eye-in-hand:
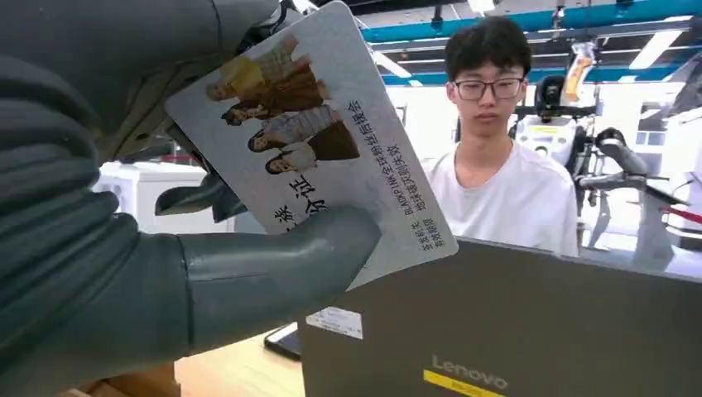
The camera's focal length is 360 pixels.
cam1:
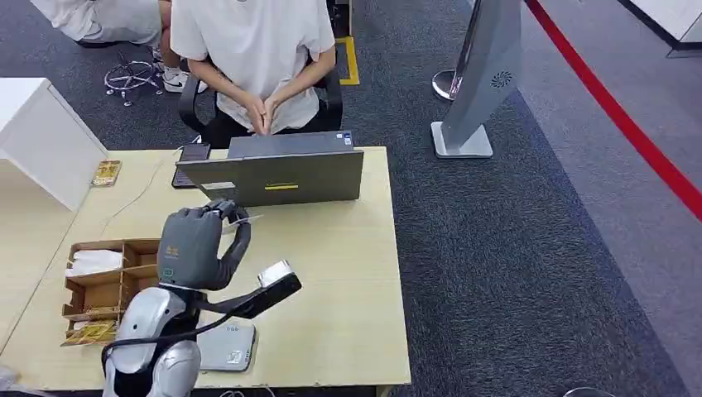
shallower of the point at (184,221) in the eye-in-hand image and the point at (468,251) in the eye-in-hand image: the point at (468,251) in the eye-in-hand image
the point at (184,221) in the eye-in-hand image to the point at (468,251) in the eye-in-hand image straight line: 551 mm
